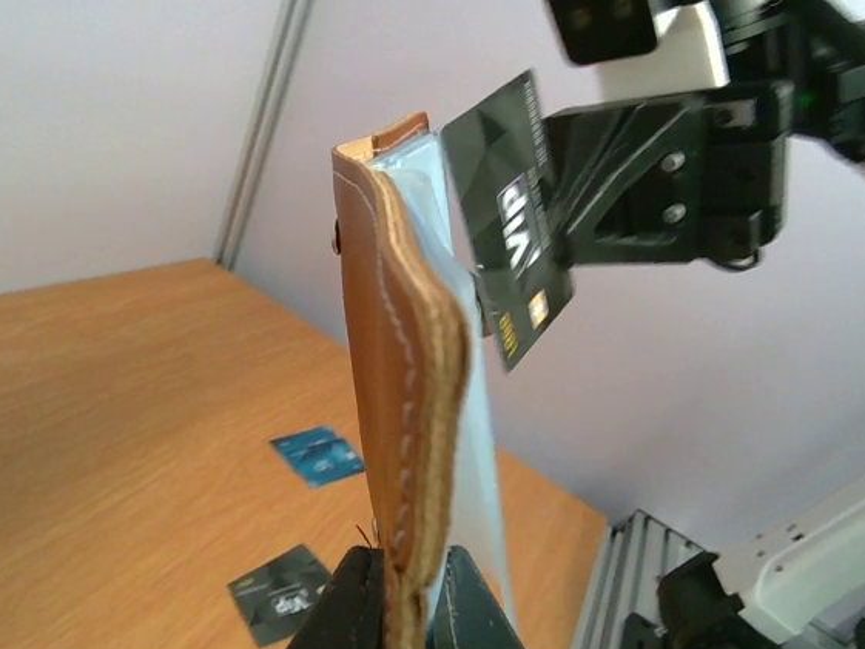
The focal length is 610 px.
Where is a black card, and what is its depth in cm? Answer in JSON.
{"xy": [497, 154], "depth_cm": 18.2}
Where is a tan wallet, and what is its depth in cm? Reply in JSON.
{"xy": [404, 319], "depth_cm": 6.8}
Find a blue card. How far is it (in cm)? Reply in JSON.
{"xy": [319, 455], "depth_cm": 65.0}
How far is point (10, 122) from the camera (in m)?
0.580
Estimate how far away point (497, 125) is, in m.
0.180
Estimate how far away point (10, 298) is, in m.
0.665
